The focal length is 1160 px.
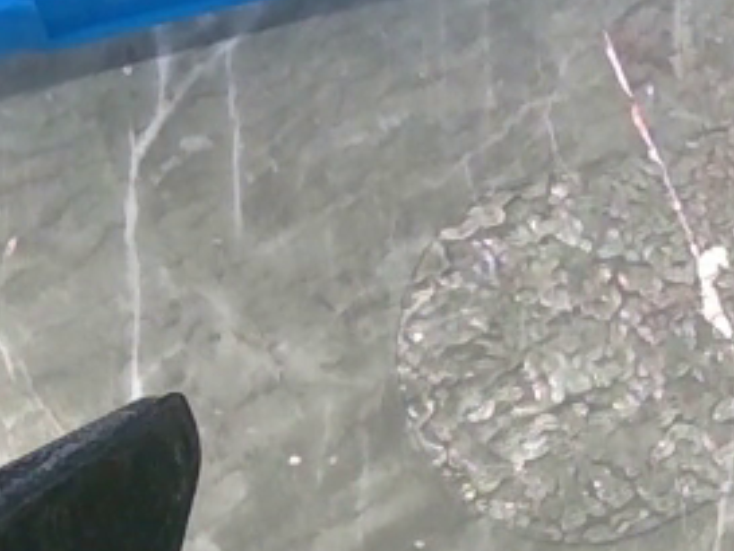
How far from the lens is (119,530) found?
131 mm

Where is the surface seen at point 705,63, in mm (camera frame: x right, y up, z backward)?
(122, 76, -404)

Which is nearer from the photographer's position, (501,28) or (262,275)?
(262,275)

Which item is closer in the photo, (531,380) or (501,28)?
(531,380)

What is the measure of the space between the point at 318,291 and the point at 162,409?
21.6 cm

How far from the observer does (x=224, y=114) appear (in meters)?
0.365

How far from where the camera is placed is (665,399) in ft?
1.219

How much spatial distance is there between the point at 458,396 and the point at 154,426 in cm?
22.6

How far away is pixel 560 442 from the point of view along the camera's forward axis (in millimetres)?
362

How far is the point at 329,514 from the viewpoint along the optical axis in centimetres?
34.5

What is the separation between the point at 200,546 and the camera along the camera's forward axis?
13.23 inches

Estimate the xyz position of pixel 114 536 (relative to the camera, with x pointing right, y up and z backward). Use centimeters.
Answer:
(-2.6, -2.8, -12.9)

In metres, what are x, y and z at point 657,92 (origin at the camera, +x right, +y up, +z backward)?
(0.102, 0.064, -0.397)

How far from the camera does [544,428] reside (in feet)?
1.188

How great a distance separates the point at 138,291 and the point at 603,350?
0.472 feet

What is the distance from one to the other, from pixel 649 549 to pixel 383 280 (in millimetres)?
120

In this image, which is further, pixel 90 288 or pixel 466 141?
pixel 466 141

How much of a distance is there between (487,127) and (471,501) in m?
0.121

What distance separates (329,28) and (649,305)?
0.450 feet

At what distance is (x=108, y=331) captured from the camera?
13.57 inches

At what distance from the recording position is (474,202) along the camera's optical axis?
1.228ft
